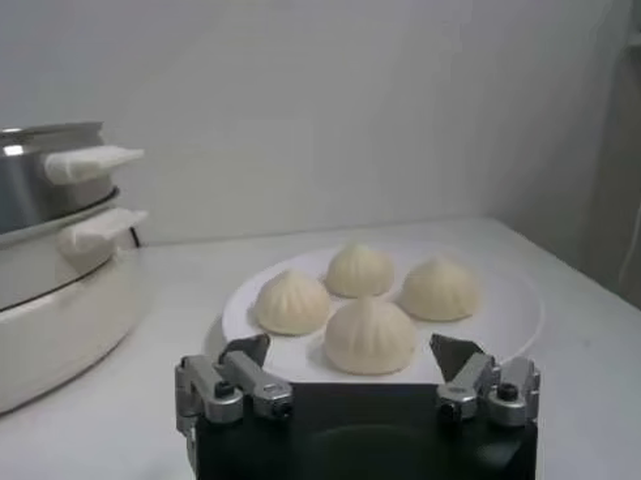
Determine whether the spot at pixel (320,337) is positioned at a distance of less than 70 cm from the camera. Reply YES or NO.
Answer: YES
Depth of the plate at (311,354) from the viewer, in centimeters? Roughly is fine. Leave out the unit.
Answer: 39
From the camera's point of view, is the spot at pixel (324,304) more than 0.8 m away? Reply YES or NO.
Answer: NO
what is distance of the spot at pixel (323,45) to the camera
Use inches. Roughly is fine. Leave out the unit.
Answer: 26
